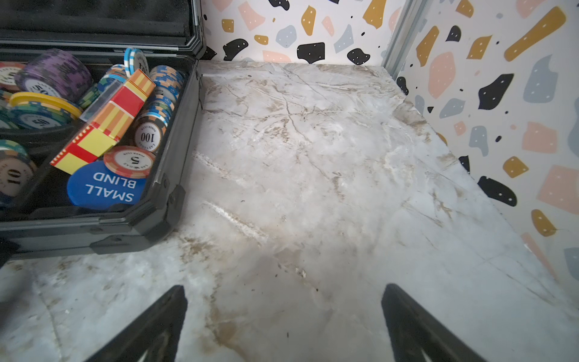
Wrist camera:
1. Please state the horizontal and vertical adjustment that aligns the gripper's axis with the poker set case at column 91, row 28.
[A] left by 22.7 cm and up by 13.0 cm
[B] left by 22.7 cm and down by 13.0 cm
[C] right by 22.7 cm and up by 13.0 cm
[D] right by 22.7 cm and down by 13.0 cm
[A]
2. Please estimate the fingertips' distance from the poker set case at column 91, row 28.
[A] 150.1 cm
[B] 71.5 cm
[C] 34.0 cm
[C]
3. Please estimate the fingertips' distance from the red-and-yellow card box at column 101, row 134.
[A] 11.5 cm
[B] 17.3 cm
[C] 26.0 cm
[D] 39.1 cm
[B]
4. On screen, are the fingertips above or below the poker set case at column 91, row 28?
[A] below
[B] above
[A]
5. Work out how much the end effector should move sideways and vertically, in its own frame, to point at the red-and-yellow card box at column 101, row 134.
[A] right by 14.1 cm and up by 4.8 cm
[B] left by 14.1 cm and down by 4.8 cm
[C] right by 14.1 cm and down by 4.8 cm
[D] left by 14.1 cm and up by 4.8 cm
[D]
